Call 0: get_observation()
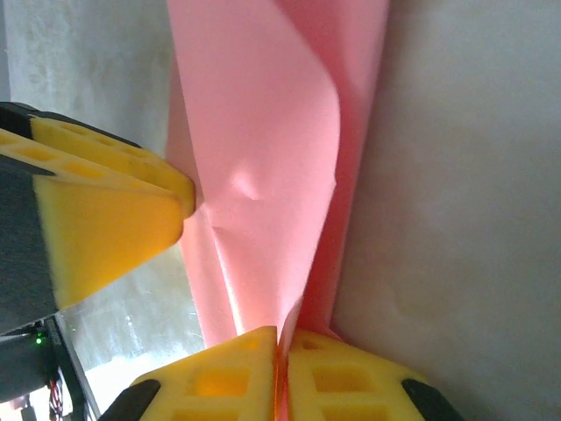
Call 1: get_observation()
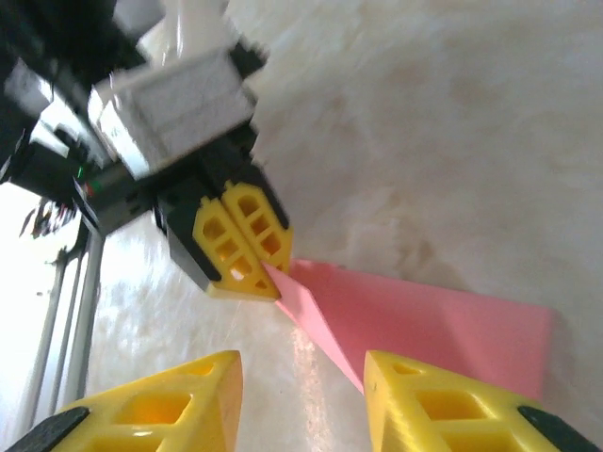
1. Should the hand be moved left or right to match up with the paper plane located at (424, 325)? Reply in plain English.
Easy: right.
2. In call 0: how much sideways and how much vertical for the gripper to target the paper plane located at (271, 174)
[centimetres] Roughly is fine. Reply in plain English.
Shift 0 cm to the left and 4 cm up.
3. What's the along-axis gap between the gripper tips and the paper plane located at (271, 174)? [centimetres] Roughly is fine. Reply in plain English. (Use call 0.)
Roughly 2 cm.
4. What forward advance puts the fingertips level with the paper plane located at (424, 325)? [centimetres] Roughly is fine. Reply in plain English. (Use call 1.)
About 6 cm along the axis.
